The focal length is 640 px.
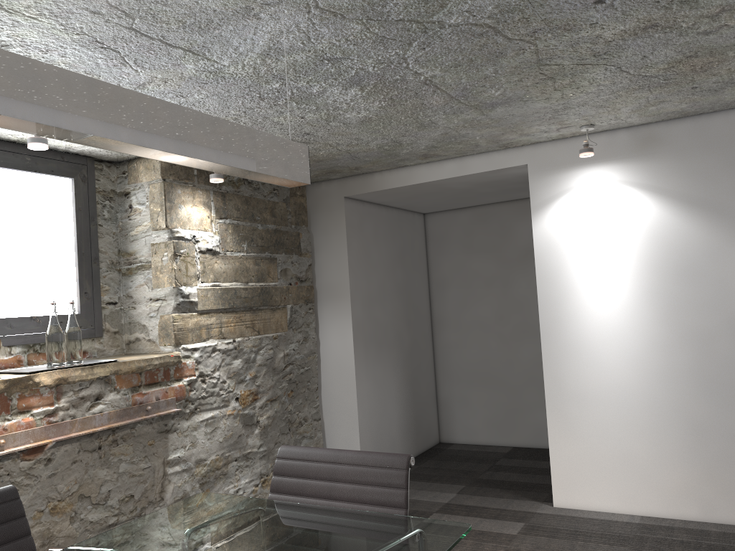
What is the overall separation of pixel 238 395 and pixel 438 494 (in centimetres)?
145

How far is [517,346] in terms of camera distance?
17.1 feet

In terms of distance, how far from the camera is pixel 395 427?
4859mm

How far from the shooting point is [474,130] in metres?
3.41

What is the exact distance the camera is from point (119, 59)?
2.15 meters

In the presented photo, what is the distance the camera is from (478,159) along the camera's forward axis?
397cm

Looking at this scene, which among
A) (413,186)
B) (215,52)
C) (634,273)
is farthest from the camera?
(413,186)

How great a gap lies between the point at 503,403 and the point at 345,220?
211 centimetres

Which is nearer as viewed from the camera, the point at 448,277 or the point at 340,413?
the point at 340,413

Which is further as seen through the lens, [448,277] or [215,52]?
[448,277]

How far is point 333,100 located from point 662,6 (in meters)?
1.30

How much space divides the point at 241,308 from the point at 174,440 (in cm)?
88

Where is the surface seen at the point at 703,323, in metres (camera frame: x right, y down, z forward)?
(1.77, 0.25, 3.36)

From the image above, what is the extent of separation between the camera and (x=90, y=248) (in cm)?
337

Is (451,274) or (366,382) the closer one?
(366,382)

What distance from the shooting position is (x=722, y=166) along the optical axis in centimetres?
332

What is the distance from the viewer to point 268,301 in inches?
160

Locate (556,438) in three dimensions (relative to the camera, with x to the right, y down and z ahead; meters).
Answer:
(1.11, 0.96, 3.73)

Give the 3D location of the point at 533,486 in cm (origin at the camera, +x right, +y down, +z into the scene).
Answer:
(108, 138, 415)

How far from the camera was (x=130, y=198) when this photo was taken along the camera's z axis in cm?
351

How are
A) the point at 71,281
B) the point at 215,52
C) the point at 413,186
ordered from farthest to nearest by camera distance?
the point at 413,186 → the point at 71,281 → the point at 215,52

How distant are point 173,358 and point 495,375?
2.92m

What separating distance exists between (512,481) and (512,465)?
38 cm
